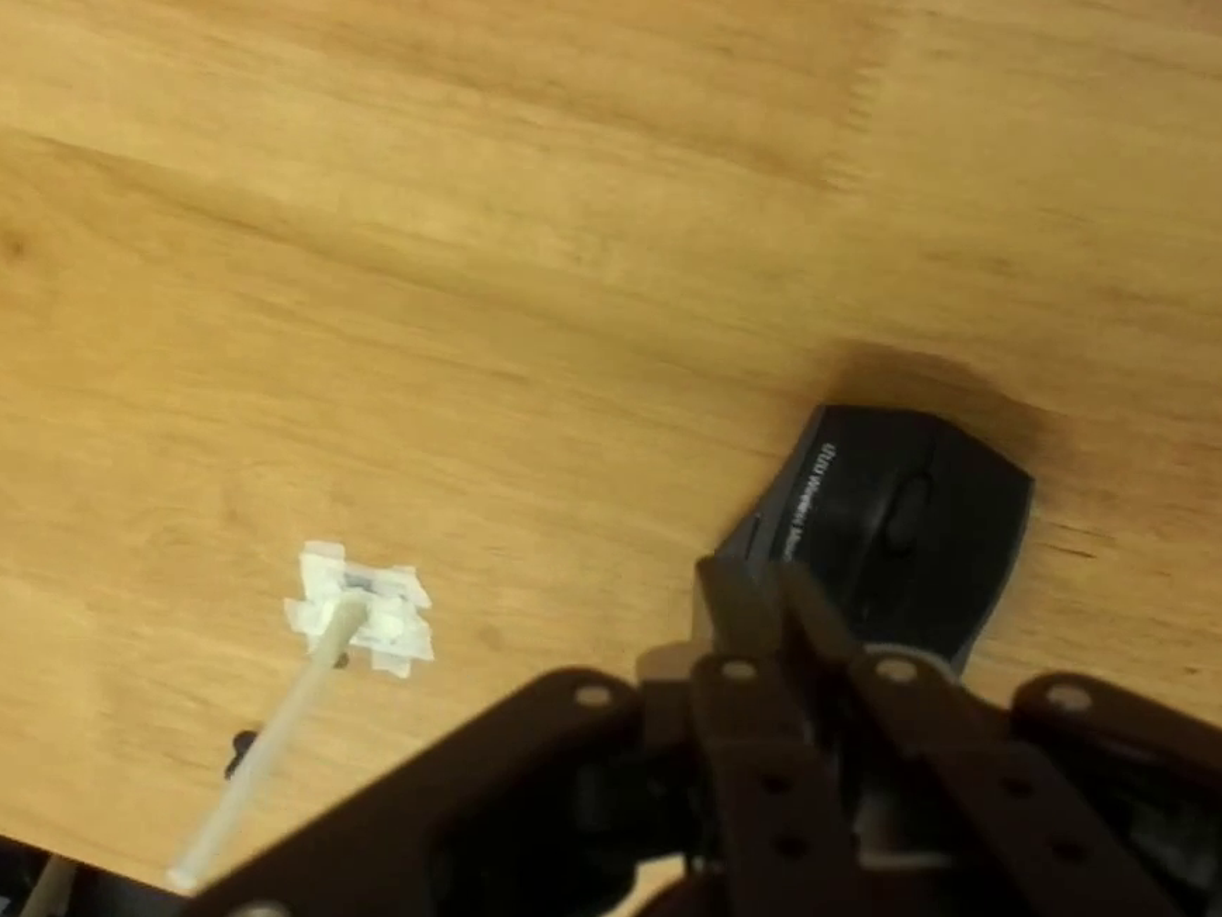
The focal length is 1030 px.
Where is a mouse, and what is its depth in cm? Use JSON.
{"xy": [890, 508], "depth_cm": 22.9}
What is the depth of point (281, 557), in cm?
31.2
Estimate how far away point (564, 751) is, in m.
0.110
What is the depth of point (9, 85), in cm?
25.6
